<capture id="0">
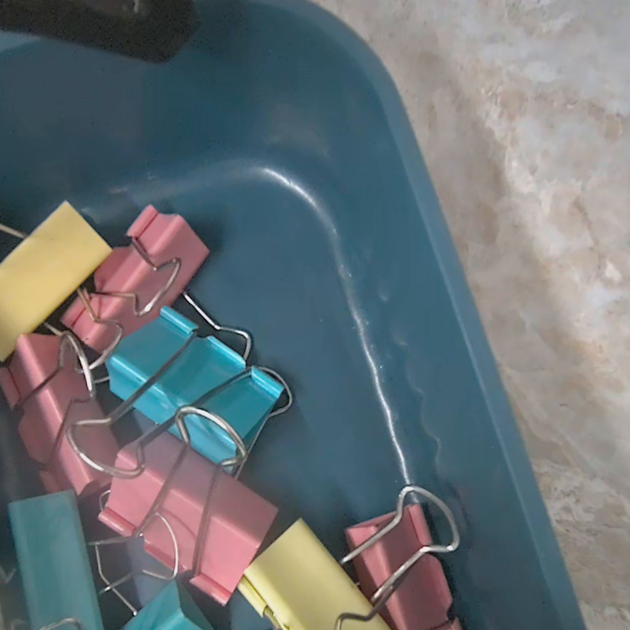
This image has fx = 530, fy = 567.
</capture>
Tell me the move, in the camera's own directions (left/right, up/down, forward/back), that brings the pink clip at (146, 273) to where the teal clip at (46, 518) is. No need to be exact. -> Left 3 centimeters, down 8 centimeters and back 1 centimeter.
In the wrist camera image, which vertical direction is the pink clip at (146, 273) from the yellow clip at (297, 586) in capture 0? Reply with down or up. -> Up.
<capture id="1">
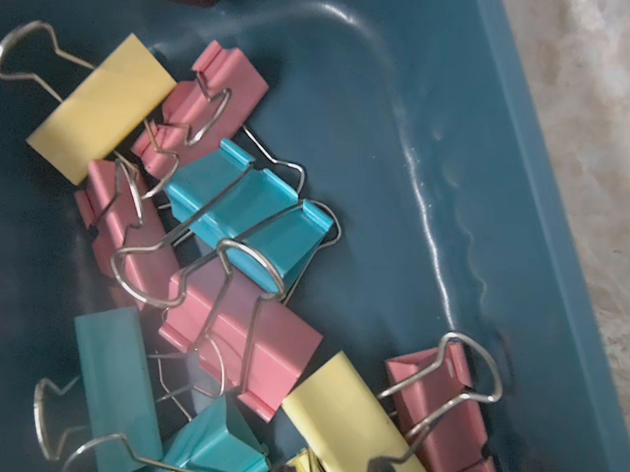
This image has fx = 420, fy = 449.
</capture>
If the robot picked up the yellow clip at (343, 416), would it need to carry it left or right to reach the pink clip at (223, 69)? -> Left.
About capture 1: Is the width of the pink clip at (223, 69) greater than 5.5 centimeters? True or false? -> False.
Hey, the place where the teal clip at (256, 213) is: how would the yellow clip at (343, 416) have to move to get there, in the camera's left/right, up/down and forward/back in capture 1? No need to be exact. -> Left 3 centimeters, up 5 centimeters and forward 3 centimeters.
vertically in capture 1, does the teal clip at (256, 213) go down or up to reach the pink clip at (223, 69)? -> Up.
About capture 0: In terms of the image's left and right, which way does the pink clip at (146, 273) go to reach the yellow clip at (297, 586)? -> Right.
